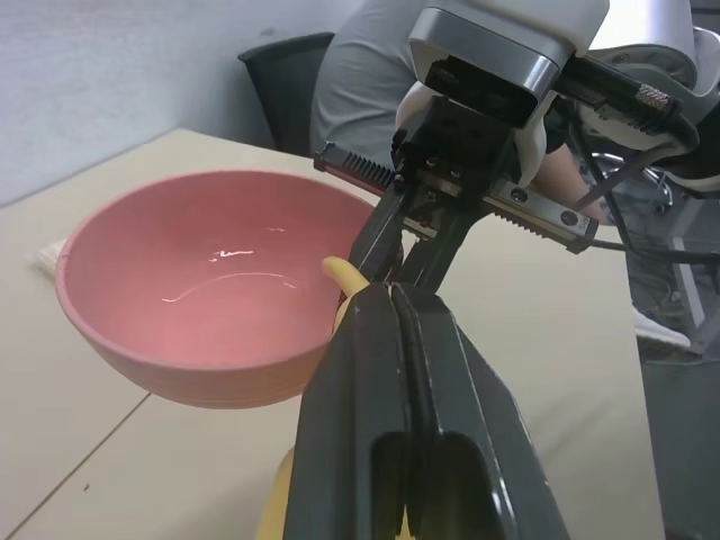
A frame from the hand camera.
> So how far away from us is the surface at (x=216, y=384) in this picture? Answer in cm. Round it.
Roughly 14 centimeters
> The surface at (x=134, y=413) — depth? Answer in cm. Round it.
Roughly 33 centimeters
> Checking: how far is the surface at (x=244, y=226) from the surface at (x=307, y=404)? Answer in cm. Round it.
Roughly 17 centimeters
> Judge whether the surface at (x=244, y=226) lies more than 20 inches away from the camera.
Nope
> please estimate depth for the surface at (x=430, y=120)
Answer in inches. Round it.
Roughly 6 inches
